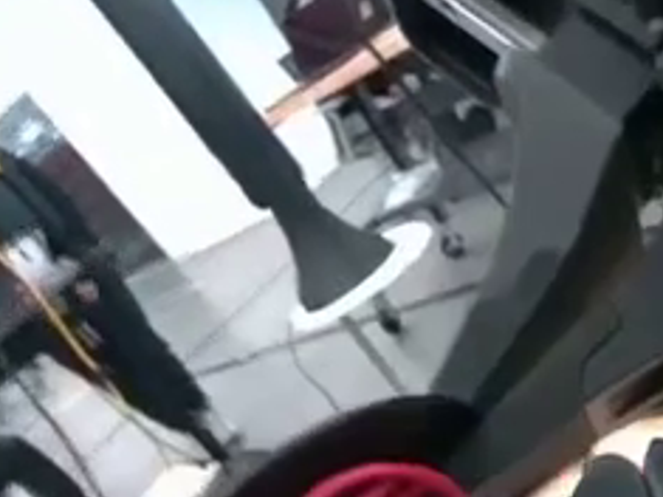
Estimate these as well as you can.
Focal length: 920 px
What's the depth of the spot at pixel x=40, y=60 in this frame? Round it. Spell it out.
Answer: four hundred fifteen centimetres
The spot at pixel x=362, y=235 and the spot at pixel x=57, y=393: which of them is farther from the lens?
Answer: the spot at pixel x=57, y=393
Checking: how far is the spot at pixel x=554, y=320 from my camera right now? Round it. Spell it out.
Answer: fifteen centimetres
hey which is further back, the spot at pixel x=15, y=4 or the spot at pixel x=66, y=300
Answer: the spot at pixel x=15, y=4
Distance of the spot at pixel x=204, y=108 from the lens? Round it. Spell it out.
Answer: two hundred nineteen centimetres
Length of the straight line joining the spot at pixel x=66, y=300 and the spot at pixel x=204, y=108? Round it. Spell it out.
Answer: one hundred twelve centimetres
